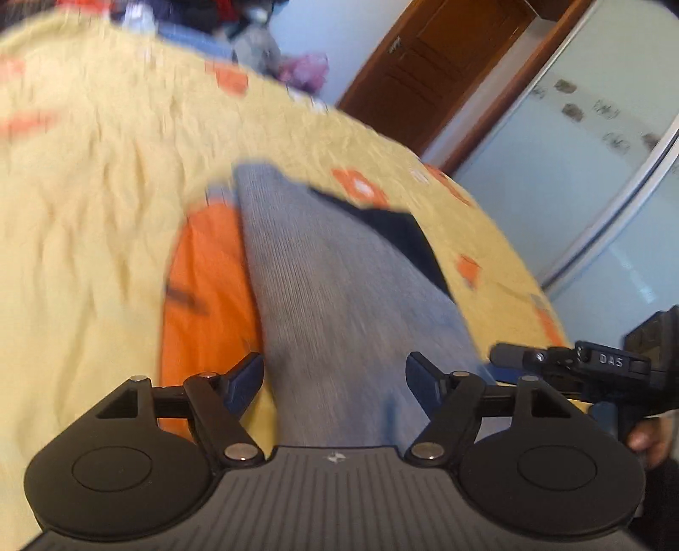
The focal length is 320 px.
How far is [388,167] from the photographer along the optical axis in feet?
1.857

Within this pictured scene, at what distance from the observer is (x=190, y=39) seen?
1.906ft

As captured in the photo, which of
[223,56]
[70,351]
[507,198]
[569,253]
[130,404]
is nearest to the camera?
[130,404]

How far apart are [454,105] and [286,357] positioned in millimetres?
2796

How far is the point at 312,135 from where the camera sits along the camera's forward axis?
0.475m

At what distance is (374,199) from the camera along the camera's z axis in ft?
1.407

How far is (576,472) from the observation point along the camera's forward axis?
0.134 ft

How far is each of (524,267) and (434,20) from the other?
2.168 metres

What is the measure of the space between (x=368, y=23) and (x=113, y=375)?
8.188 ft

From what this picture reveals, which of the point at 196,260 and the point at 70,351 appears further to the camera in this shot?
the point at 196,260

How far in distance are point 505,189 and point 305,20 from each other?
5.731ft

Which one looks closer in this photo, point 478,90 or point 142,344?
point 142,344

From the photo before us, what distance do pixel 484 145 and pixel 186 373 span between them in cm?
160.7

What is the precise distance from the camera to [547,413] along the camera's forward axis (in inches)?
2.90

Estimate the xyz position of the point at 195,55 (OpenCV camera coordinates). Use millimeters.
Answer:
(-274, -445, 459)

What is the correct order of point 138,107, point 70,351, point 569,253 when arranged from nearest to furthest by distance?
point 70,351 < point 138,107 < point 569,253

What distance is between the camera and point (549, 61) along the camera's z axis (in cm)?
98.4

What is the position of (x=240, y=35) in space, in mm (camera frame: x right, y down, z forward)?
(-520, -1362, 1299)

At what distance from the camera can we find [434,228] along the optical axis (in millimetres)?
477

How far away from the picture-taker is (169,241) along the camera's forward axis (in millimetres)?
189

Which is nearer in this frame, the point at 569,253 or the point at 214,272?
the point at 214,272

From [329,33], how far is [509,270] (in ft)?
6.952

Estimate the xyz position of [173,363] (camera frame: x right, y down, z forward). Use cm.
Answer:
(-8.1, 4.1, 14.2)
